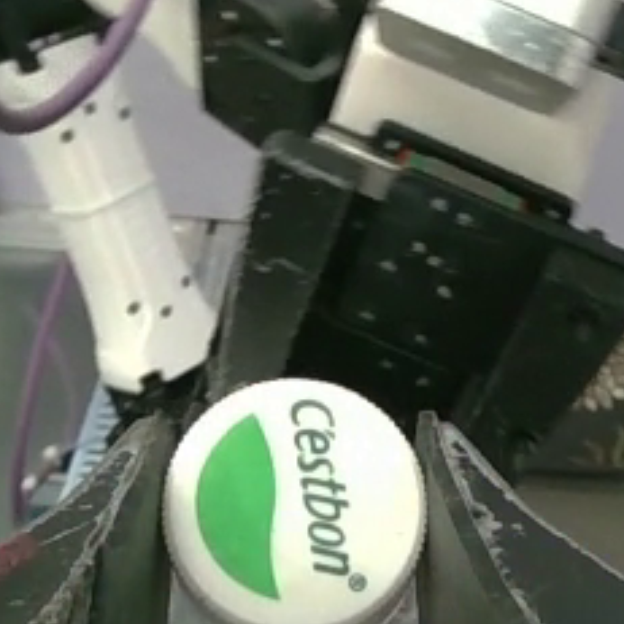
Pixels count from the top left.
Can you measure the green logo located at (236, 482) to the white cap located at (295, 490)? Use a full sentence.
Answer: distance from the green logo located at (236, 482) to the white cap located at (295, 490) is roughly 0.7 cm
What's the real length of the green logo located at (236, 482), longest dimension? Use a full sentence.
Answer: The real-world length of the green logo located at (236, 482) comes to approximately 1.8 cm.
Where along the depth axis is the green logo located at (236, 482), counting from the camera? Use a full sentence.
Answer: The green logo located at (236, 482) is at a depth of 12.0 cm.
